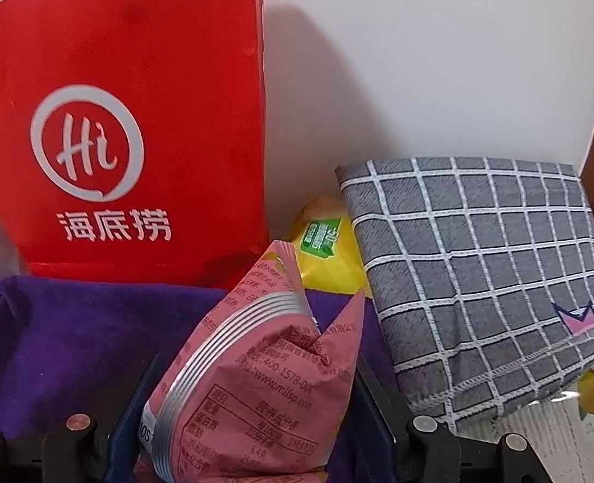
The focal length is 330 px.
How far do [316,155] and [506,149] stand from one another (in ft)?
0.77

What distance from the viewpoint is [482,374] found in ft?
0.65

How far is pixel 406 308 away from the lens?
0.22 metres

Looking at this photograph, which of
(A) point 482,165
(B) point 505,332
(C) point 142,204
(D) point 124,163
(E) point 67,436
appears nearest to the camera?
(E) point 67,436

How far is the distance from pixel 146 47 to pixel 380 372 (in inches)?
9.40

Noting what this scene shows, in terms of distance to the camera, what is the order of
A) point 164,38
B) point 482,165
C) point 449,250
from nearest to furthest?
point 164,38, point 449,250, point 482,165

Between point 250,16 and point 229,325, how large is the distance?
151 millimetres

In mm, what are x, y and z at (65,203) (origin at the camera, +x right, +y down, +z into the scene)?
(-164, -32, 197)

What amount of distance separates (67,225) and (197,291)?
116mm

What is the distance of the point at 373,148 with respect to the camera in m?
0.33

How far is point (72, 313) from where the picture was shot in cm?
23.7

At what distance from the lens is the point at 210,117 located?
0.17m

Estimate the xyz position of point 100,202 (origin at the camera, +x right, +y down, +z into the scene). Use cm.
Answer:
(-13.3, -3.0, 20.0)

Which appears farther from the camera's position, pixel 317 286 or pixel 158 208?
pixel 317 286

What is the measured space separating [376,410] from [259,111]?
0.528ft

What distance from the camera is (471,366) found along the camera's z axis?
0.20m

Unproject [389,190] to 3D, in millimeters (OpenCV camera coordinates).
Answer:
(79, -44, 277)

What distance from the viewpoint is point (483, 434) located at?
194mm

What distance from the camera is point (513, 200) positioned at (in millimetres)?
290

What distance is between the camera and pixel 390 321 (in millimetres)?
220

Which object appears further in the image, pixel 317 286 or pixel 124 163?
pixel 317 286

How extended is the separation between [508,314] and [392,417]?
0.23 meters

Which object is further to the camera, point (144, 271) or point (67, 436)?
point (144, 271)
